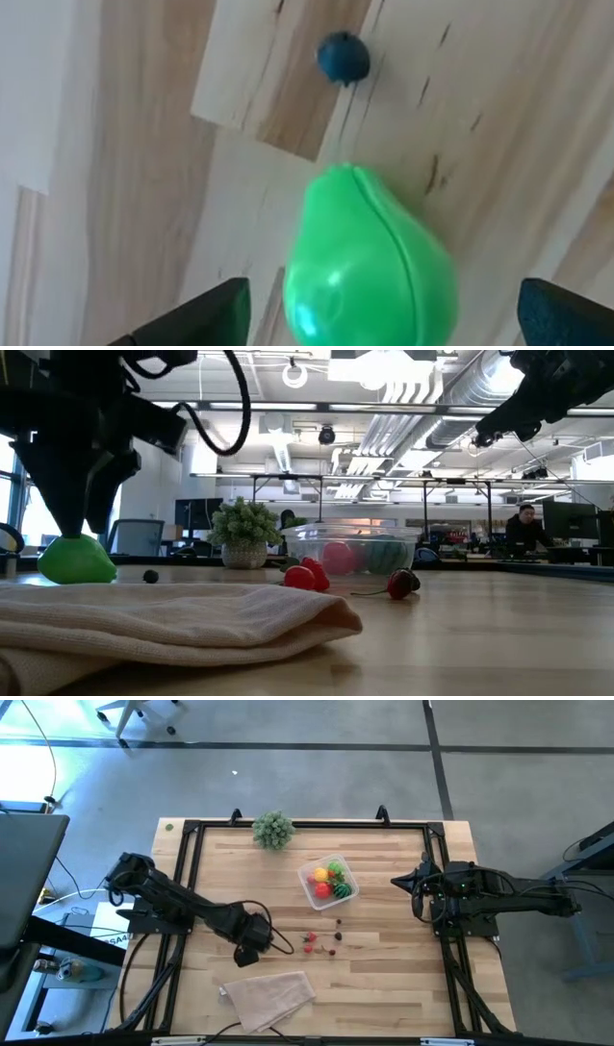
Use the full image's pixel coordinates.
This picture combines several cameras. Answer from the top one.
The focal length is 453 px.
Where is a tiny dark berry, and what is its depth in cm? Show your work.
Pixel: (343, 59)
Opposite edges: (323, 38), (364, 78)
Span in pixels = sqrt((364 - 323)^2 + (78 - 38)^2) = 57 px
Physical span: about 1.6 cm
Depth = focal length * physical span / span in pixels = 453 * 1.6 / 57 = 12.7 cm
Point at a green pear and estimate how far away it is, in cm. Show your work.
Pixel: (368, 275)
Opposite edges: (285, 268), (454, 268)
Span in pixels = 454 - 285 = 169 px
Physical span: about 4.7 cm
Depth = focal length * physical span / span in pixels = 453 * 4.7 / 169 = 12.6 cm
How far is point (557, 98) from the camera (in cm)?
13.5
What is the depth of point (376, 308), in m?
0.12
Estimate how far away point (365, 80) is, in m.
0.14
